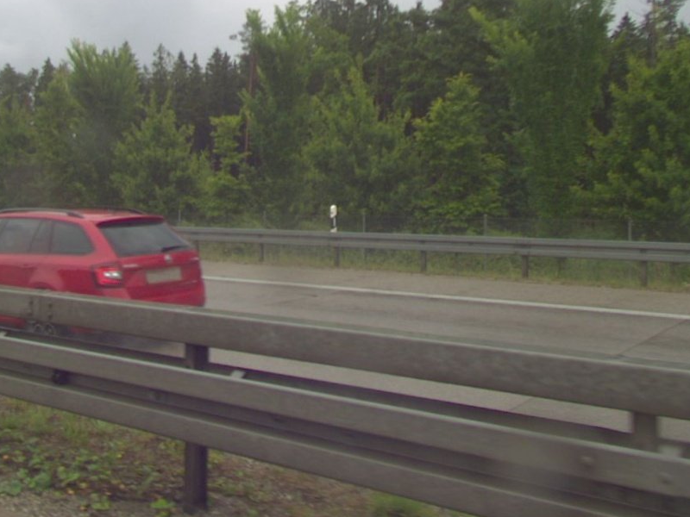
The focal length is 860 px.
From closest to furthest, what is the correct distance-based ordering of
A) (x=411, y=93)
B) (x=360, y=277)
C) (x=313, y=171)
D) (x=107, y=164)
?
(x=360, y=277)
(x=313, y=171)
(x=107, y=164)
(x=411, y=93)

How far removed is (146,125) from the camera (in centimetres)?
2794

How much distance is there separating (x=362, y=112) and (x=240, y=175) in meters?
4.57

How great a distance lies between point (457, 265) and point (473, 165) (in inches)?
800

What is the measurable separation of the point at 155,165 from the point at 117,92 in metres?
3.09

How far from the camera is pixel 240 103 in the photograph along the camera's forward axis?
959 inches

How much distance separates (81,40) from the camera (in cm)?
2555

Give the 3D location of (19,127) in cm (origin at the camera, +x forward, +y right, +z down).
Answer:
(2938, -1169, -452)

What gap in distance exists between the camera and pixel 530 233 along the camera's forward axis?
1967 centimetres

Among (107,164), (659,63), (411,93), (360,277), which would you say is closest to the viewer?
(360,277)

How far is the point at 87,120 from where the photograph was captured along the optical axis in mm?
27558

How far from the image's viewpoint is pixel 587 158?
61.8 ft

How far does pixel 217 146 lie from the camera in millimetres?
24845

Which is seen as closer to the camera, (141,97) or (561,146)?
(561,146)

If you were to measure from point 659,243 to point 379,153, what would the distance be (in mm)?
8298

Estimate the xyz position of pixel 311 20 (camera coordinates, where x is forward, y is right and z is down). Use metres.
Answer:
(66.43, -2.59, -18.10)

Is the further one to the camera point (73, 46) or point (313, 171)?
point (73, 46)

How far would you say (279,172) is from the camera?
76.5 ft

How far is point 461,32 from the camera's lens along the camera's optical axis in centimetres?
4951

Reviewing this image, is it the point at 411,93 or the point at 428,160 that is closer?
the point at 428,160

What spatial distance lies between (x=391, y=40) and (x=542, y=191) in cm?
3009

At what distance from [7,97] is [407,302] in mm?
27990

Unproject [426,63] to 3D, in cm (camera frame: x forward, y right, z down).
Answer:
(4908, 449, -1071)
